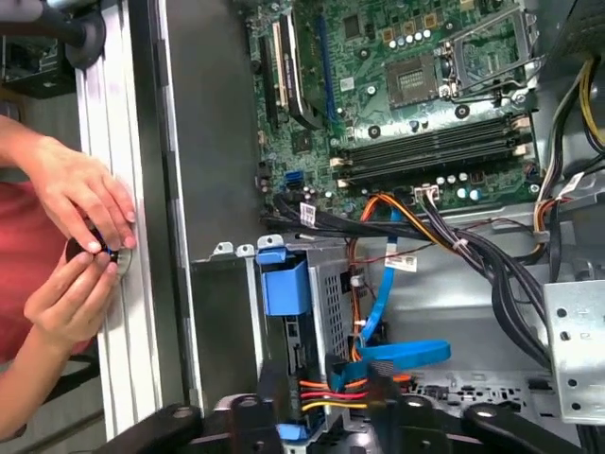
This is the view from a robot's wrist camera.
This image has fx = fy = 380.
Q1. How far away does the point at (69, 315) sit from the point where this was shot, in inches?
A1. 17.2

Q2. How far away does the point at (406, 346) sit from the point where this was shot, in inches?
A2. 7.7

Q3. How far away does the point at (227, 140) sit from the point where this was shot, in inches?
A3. 12.8

Q4. How far away does the point at (324, 434) sit from the point where this was shot, in inches?
A4. 9.3

Q5. How far away does the point at (292, 294) sit from the point where this was shot, in inches?
A5. 8.6

Q6. How far away does the point at (458, 53) sit from the point where this was shot, in inches?
A6. 12.2

